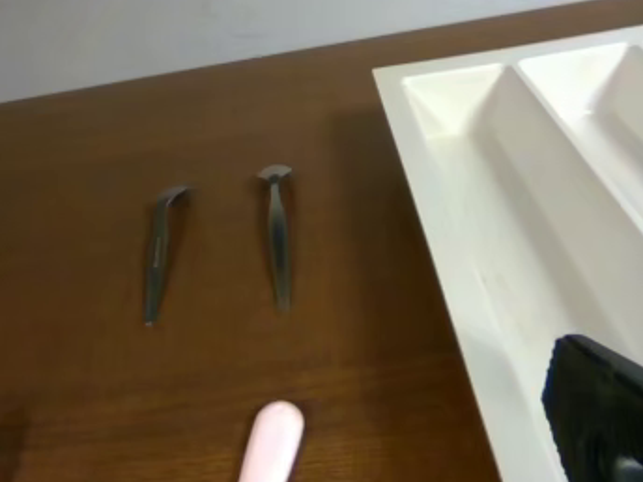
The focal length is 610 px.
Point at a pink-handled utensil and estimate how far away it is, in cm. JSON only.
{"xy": [275, 436], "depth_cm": 25.6}
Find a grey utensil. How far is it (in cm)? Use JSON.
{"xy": [275, 172], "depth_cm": 43.2}
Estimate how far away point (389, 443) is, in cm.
25.1
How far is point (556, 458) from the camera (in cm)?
19.5
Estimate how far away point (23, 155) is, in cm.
53.0
